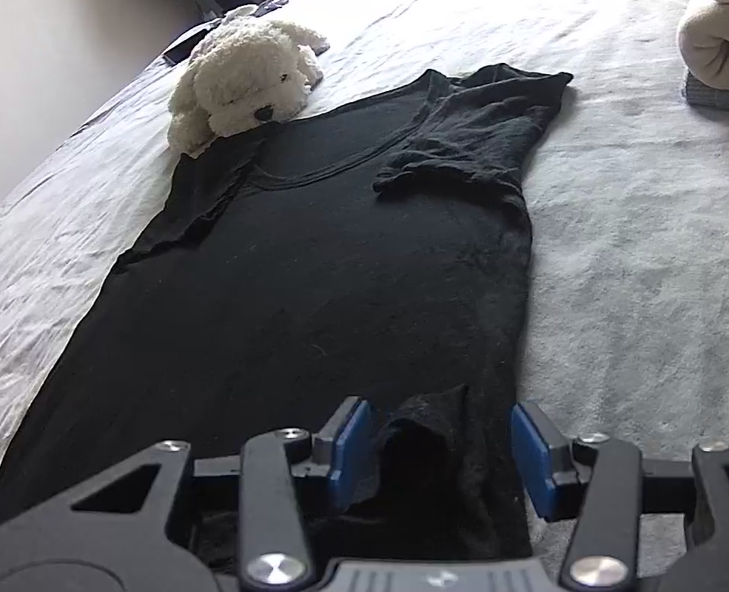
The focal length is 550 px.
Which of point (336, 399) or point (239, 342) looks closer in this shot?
point (336, 399)

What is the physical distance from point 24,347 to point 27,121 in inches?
68.45

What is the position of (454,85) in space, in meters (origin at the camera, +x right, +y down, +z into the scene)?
(0.075, -0.184, 0.453)

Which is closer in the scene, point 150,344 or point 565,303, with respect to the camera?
point 565,303

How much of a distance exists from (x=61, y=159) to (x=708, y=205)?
1294 mm

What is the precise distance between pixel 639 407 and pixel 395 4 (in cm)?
83.6

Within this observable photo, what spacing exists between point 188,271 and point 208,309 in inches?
2.56

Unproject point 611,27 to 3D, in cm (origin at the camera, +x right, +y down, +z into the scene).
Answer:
(22.4, -25.3, 43.2)

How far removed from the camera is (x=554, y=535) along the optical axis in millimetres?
149

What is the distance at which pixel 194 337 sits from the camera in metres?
0.33

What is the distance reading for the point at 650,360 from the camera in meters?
0.19

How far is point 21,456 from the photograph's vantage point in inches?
12.64

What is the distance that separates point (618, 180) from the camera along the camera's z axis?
27.2 cm

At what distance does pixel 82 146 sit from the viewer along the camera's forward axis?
3.673 ft

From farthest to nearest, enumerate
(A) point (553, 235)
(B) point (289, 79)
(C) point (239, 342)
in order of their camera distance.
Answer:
(B) point (289, 79), (C) point (239, 342), (A) point (553, 235)

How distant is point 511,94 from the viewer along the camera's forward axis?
37.8cm

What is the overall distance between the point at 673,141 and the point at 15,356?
559 mm

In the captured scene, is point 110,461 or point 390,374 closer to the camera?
point 390,374

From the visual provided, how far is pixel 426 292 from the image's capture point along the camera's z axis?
265 millimetres

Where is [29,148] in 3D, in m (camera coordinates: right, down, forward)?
(-1.275, -0.528, 1.735)

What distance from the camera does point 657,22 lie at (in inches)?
15.99

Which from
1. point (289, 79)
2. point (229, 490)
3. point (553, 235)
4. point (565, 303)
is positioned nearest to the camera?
point (229, 490)

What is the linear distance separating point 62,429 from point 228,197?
235 mm
